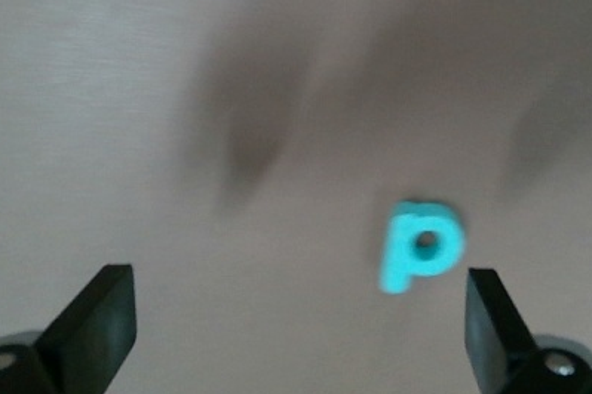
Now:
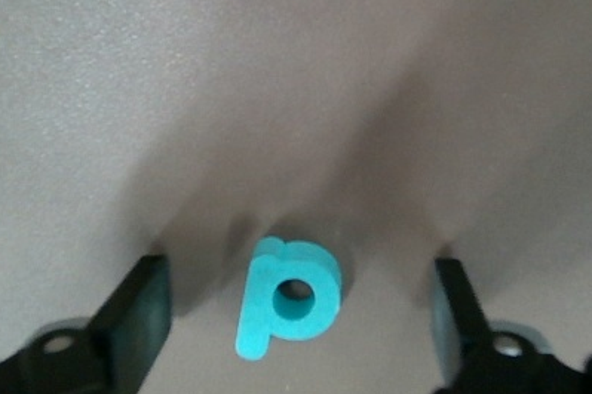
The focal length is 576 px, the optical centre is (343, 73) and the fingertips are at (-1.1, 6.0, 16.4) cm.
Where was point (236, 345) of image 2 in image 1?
[380, 284]
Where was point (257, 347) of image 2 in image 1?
[399, 284]
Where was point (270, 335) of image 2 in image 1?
[409, 274]
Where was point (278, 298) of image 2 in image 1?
[413, 246]
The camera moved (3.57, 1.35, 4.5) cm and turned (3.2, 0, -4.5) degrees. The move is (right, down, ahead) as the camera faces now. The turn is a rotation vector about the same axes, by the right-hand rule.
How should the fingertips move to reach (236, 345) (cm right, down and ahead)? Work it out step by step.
Same point in image 1: (380, 284)
Lens distortion: small
Without the rotation = (380, 284) rotated by (-3.2, 0, 4.5) degrees = (363, 324)
Shift in x = 363 - 236 = 127 px
Pixels from centre = 363 - 343 = 20 px
Depth = (focal length * move right - pixels from centre * move ahead) / shift = (576 * 3.57 - 20 * 4.5) / 127 = (2056.32 - 90) / 127 = 1966.32 / 127 = 15.5 cm
Right of the camera = (x - centre x) * depth / focal length = (236 - 343) * 15.5 / 576 = -2.9 cm
Down from the camera = (y - centre y) * depth / focal length = (345 - 73) * 15.5 / 576 = 7.3 cm
From the fingertips = (right, down, depth) - fingertips = (-2.9, 7.3, 15.5) - (-1.1, 6.0, 16.4) = (-1.8, 1.3, -0.9) cm
Would closing now pinch that exact spot? maybe
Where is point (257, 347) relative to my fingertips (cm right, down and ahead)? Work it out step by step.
Same point in image 1: (399, 284)
Lens distortion: small
Without the rotation = (399, 284) rotated by (-3.2, 0, 4.5) degrees = (382, 325)
Shift in x = 382 - 257 = 125 px
Pixels from centre = 382 - 343 = 39 px
Depth = (focal length * move right - pixels from centre * move ahead) / shift = (576 * 3.57 - 39 * 4.5) / 125 = (2056.32 - 175.5) / 125 = 1880.82 / 125 = 15.0 cm
Right of the camera = (x - centre x) * depth / focal length = (257 - 343) * 15.0 / 576 = -2.2 cm
Down from the camera = (y - centre y) * depth / focal length = (347 - 73) * 15.0 / 576 = 7.1 cm
From the fingertips = (right, down, depth) - fingertips = (-2.2, 7.1, 15.0) - (-1.1, 6.0, 16.4) = (-1.1, 1.1, -1.4) cm
Would closing now pinch that exact spot? maybe
